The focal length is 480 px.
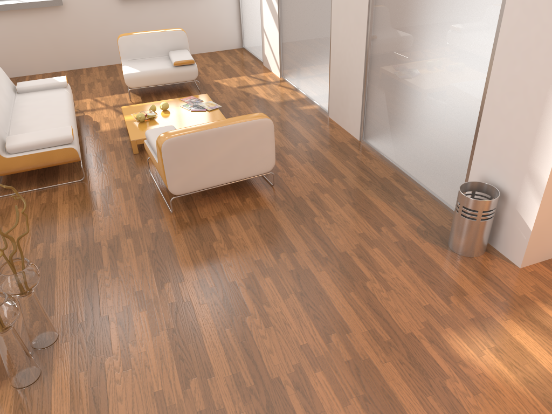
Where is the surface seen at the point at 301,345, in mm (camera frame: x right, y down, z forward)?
(141, 765, 2636)

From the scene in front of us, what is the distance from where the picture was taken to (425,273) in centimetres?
311

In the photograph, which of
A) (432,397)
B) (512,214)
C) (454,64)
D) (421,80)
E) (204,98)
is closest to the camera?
(432,397)

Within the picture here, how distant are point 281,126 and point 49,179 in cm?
236

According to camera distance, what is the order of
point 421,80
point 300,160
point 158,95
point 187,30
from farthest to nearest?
point 187,30, point 158,95, point 300,160, point 421,80

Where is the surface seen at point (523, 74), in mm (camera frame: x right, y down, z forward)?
(1427, -767, 2761)

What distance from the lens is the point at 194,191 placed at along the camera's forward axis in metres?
3.76

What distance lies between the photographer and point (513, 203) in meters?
3.05

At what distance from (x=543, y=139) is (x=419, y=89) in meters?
1.21

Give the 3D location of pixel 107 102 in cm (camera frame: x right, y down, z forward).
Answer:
(-213, -131, 602)

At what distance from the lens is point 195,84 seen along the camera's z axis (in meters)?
6.51

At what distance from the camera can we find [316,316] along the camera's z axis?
282 cm

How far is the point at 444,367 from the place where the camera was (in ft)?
8.15

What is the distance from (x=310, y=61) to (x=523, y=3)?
10.3 ft

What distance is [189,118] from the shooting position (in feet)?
16.6

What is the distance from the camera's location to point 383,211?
12.2ft

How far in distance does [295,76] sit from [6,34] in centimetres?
419

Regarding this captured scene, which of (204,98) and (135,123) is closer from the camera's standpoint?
(135,123)

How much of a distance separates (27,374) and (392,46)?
347cm

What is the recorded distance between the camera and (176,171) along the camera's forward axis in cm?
359

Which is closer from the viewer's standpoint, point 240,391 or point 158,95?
point 240,391

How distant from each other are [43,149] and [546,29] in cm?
377

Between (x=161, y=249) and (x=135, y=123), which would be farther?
(x=135, y=123)
